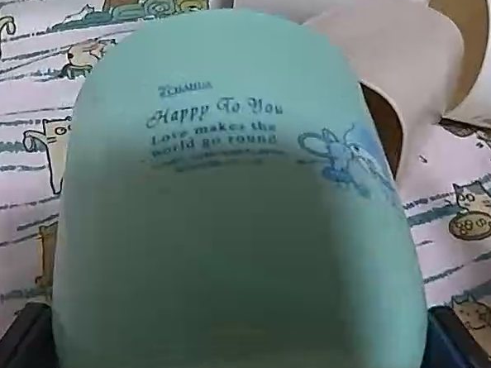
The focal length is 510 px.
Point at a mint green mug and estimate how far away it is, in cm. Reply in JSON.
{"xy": [238, 232], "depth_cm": 8.5}
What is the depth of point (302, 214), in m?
0.09
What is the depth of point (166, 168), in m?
0.09
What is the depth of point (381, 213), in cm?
9.6
